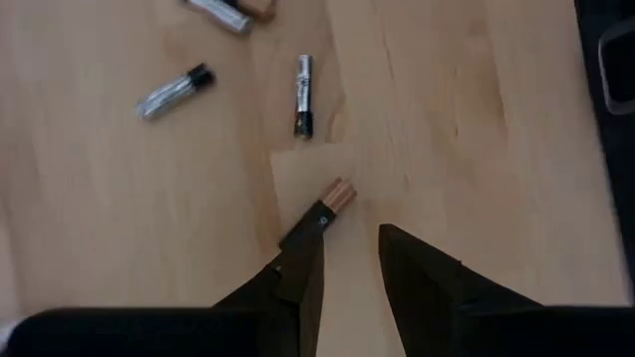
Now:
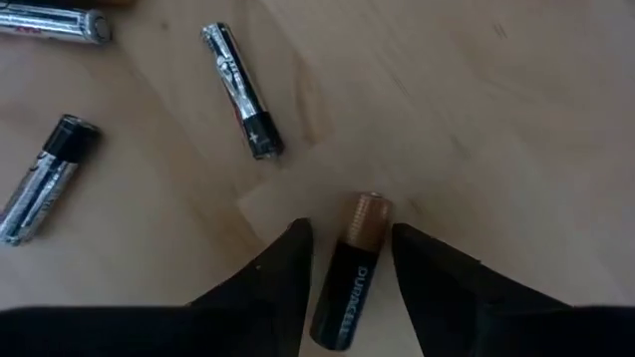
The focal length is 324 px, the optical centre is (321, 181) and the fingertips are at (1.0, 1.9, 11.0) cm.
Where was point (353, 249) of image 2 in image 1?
[324, 206]
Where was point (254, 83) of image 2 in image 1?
[313, 95]
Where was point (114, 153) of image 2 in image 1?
[217, 94]
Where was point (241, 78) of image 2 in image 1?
[308, 90]
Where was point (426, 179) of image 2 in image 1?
[381, 192]
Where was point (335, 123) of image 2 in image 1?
[344, 137]
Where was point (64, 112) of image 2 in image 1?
[204, 61]
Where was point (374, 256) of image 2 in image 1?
[333, 215]
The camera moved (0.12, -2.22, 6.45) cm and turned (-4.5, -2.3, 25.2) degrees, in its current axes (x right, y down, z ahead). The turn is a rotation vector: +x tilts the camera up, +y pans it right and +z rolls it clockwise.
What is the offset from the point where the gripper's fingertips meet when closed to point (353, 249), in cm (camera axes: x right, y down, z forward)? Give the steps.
Match in image 1: (324, 206)
Lens distortion: small
With the camera's turn undone = (324, 206) rotated by (4.5, 2.3, -25.2) degrees = (341, 175)
Shift in y = 175 - 249 = -74 px
Pixels from centre = 175 - 181 = -6 px
Depth = (focal length × move down - pixels from centre × move ahead) / shift = (324 × (-2.22) - (-6) × 6.45) / (-74) = (-719.28 - (-38.7)) / (-74) = -680.58 / (-74) = 9.2 cm
Right of the camera = (x - centre x) × depth / focal length = (353 - 321) × 9.2 / 324 = 0.9 cm
Down from the camera = (y - centre y) × depth / focal length = (249 - 181) × 9.2 / 324 = 1.9 cm
Offset = (right, down, depth) - fingertips = (0.9, 1.9, 9.2) - (1.0, 1.9, 11.0) = (-0.1, 0.0, -1.8) cm
Between the fingers? yes
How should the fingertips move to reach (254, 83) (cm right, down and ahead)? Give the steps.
Match in image 1: (313, 95)
Lens distortion: small
With the camera's turn undone = (313, 95) rotated by (4.5, 2.3, -25.2) degrees = (283, 77)
Shift in x = 283 - 254 = 29 px
Pixels from centre = 283 - 321 = -38 px
Depth = (focal length × move right - pixels from centre × move ahead) / shift = (324 × 0.12 - (-38) × 6.45) / 29 = (38.88 - (-245.1)) / 29 = 283.98 / 29 = 9.8 cm
Right of the camera = (x - centre x) × depth / focal length = (254 - 321) × 9.8 / 324 = -2.0 cm
Down from the camera = (y - centre y) × depth / focal length = (83 - 181) × 9.8 / 324 = -3.0 cm
Offset = (right, down, depth) - fingertips = (-2.0, -3.0, 9.8) - (1.0, 1.9, 11.0) = (-3.0, -4.9, -1.2) cm
Between the fingers? no
